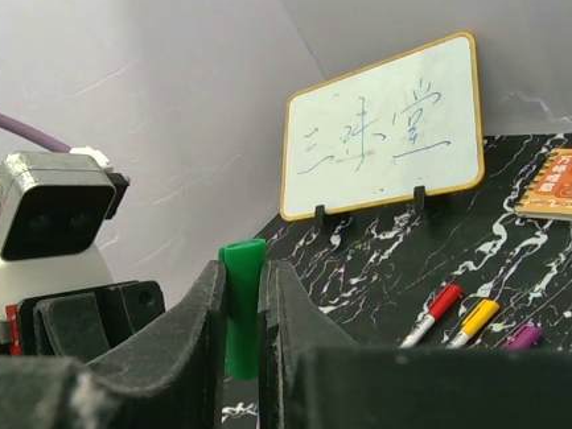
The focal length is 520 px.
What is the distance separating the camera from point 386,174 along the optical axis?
2.197ft

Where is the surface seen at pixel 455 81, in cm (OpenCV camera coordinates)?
(21.0, -16.6, 64.6)

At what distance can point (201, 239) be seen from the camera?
0.822 m

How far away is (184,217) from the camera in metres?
0.803

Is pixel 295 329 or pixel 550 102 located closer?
pixel 295 329

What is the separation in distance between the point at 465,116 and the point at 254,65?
0.367 metres

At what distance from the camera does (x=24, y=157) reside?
0.201 meters

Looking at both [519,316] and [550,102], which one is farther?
[550,102]

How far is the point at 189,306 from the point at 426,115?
606 millimetres

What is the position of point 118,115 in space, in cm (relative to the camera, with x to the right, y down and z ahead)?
(-23.9, -14.1, 73.3)

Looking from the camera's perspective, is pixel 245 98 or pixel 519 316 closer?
pixel 519 316

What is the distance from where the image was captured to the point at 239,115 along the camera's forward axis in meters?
0.836

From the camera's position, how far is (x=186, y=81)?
0.783 m

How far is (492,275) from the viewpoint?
0.504 m

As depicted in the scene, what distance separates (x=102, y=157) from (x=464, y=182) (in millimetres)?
463

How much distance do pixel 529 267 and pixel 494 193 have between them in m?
0.138

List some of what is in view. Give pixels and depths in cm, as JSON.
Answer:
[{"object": "whiteboard", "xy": [389, 128], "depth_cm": 68.9}, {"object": "red cap", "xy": [444, 300], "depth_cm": 49.6}]

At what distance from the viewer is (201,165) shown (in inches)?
31.86
